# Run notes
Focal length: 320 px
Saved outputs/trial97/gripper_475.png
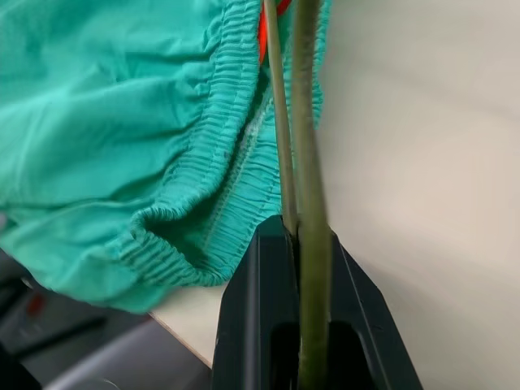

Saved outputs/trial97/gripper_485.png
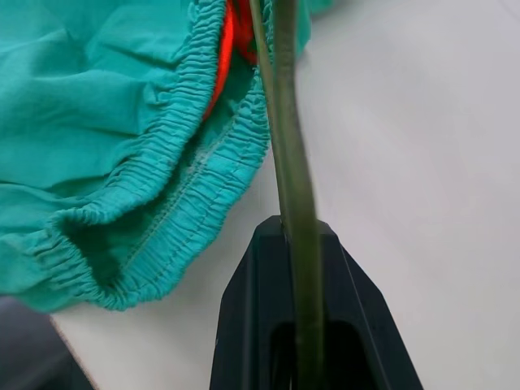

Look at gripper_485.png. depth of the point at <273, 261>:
6.8 cm
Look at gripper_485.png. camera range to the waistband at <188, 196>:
10.2 cm
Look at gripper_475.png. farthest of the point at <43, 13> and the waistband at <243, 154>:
The point at <43, 13>
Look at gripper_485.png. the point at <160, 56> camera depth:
11.5 cm
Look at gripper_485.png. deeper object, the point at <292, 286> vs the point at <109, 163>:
The point at <109, 163>
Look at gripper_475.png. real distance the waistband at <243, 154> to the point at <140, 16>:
8.0 cm
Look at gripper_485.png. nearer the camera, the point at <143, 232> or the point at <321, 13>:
The point at <143, 232>
